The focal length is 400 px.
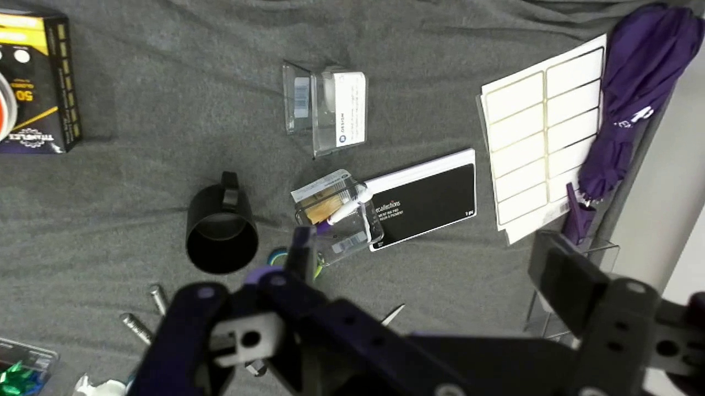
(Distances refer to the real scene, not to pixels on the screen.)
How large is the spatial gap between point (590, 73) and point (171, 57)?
2.058 feet

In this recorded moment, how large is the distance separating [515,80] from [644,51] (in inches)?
8.73

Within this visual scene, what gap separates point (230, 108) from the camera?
1.706ft

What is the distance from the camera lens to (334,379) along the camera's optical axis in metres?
0.098

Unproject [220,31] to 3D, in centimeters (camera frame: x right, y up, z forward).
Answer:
(-15.5, 19.9, 47.5)

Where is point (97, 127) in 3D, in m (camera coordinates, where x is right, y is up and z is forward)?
(-0.305, 0.087, 0.484)

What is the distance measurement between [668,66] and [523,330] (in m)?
0.599

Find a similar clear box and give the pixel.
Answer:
(343, 241)

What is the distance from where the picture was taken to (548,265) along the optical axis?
0.487ft

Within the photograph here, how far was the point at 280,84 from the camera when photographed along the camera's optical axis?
52.4cm

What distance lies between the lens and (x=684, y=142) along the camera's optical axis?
2.387ft

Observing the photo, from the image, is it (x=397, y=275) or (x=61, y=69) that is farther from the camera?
(x=397, y=275)

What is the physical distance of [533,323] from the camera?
3.037ft

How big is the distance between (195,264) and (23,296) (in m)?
0.269

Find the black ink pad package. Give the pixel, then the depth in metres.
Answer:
(429, 207), 0.670 metres

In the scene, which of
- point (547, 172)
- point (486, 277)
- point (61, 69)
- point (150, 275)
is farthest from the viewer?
point (486, 277)

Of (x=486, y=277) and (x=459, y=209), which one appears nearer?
(x=459, y=209)

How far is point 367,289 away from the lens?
0.723 metres

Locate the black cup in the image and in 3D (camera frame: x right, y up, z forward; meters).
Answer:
(221, 233), at (-0.181, -0.046, 0.560)

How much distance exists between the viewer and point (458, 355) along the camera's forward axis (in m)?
0.090
